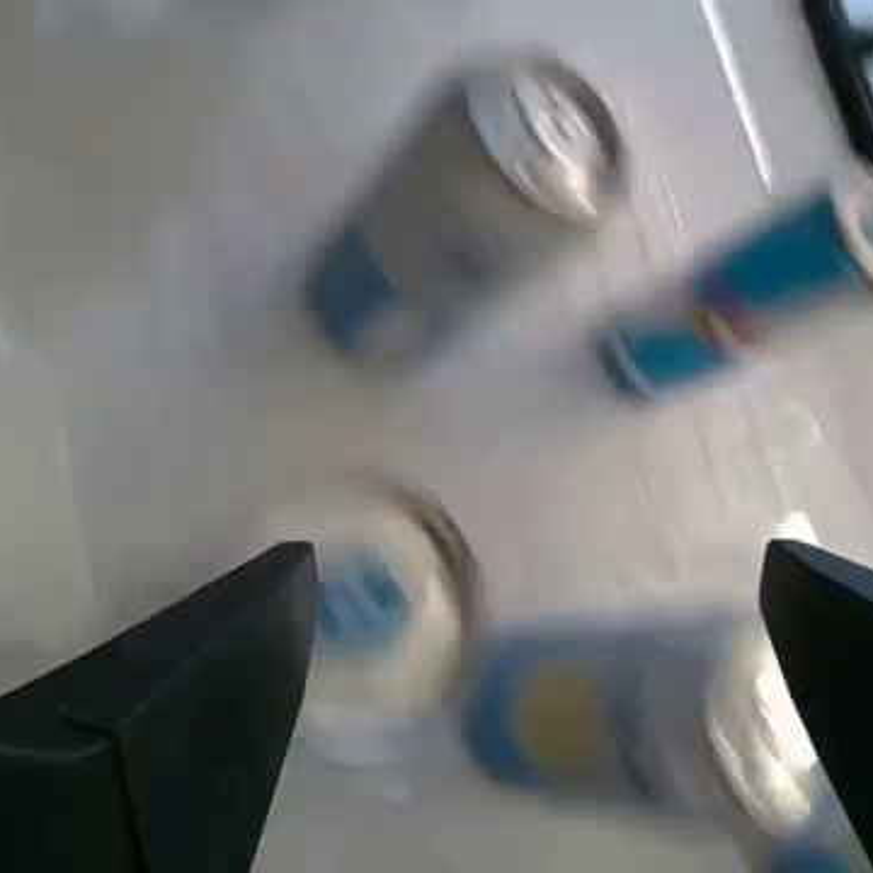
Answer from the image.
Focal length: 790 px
In a swap of the blue can near x=840, y=241 and the silver can near x=500, y=185, is the blue can near x=840, y=241's trip across the image toward the right or left? Left
Which way would a fan aimed from the silver can near x=500, y=185 at the blue can near x=840, y=241 push the air, left or right as seen by the camera? Right
